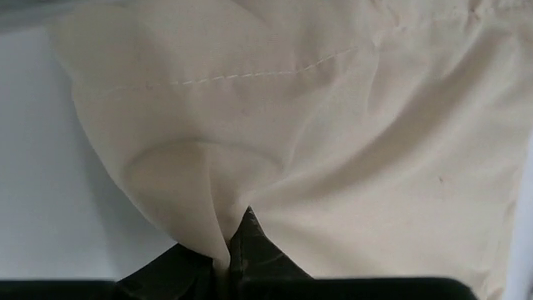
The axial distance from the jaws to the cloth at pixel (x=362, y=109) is 2 inches.
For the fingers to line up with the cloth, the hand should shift 2 inches right.
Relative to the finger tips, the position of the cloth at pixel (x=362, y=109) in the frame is higher.
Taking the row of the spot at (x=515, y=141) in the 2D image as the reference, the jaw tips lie below it.
